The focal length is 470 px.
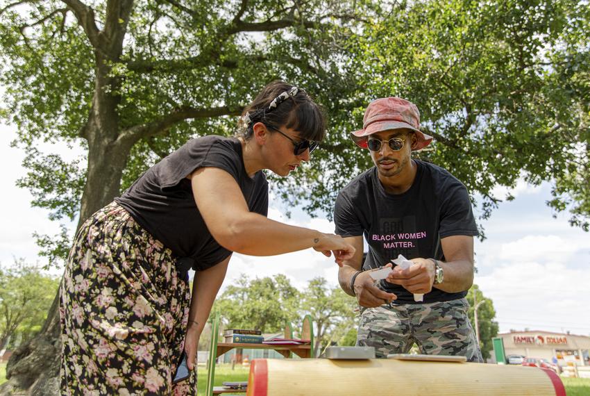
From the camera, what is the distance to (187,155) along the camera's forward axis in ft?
6.24

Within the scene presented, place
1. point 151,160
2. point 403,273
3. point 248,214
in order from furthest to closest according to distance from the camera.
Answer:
point 151,160, point 403,273, point 248,214

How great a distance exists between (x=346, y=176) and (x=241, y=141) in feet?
29.6

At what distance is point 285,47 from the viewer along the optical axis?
10961 mm

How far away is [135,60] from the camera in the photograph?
1166 centimetres

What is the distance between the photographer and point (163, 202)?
1.93 metres

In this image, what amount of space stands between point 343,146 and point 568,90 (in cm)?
432

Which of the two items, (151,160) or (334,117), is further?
(151,160)

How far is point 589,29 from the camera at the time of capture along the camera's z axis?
8.58 meters

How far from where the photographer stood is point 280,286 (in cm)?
4778

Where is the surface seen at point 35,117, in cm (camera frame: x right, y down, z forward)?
(-745, -230, 1352)

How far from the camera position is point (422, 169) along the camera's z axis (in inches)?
120

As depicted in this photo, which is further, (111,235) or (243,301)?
(243,301)

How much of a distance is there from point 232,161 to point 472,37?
842 centimetres

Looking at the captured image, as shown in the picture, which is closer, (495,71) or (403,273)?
(403,273)

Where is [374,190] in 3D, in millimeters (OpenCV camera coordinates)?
(528, -53, 3135)

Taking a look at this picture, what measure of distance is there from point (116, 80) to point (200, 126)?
2709mm

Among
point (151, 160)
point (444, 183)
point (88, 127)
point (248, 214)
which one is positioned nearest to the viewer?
point (248, 214)

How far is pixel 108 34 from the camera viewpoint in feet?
38.3

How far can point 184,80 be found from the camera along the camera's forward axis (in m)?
11.1

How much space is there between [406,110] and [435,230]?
0.78m

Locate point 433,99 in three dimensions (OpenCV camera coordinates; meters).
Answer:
(2.68, -1.92, 9.14)

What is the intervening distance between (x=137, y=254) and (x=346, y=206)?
1.64 m
